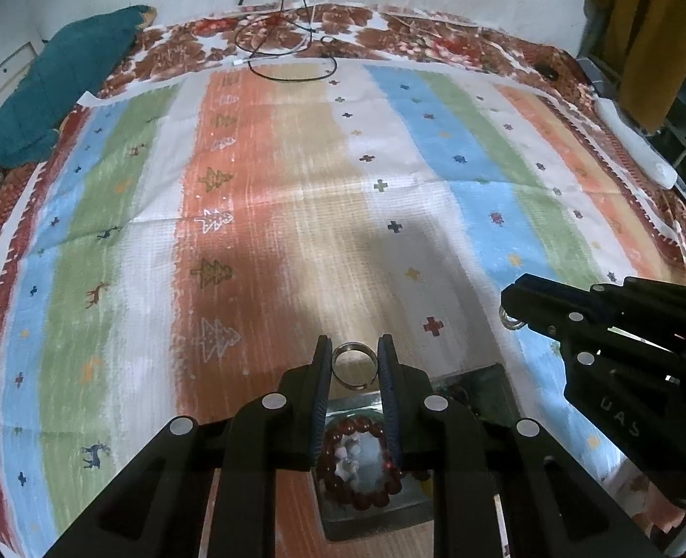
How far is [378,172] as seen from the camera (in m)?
0.354

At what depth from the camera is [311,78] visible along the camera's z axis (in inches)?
18.75

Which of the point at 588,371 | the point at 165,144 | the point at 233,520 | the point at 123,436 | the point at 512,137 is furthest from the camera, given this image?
the point at 512,137

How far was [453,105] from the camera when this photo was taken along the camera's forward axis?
0.487 metres

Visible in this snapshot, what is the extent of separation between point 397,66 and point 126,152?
1.885 feet

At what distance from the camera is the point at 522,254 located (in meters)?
0.321

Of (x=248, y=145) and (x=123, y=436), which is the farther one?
(x=248, y=145)

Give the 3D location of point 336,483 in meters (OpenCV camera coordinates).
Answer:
(-0.006, 0.149, 0.186)

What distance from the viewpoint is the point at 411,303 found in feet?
0.910

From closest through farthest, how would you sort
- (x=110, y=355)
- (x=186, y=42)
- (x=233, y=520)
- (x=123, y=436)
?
(x=233, y=520)
(x=123, y=436)
(x=110, y=355)
(x=186, y=42)

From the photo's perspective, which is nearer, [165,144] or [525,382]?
[525,382]

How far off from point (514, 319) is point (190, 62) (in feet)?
2.543

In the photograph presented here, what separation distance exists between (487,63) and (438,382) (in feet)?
2.985

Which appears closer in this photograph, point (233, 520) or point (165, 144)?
point (233, 520)

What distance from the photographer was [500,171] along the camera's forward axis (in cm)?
39.1

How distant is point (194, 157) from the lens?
34.5cm

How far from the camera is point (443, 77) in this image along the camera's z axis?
0.559 meters

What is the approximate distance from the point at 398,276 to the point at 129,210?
32.3 centimetres

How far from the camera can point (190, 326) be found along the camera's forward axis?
0.238 m

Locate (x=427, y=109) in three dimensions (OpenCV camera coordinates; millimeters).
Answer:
(147, -298, 460)

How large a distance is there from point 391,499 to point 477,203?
33.4cm

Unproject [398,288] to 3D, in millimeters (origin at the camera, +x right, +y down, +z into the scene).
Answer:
(52, 9, 283)

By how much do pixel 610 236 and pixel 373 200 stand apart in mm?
425
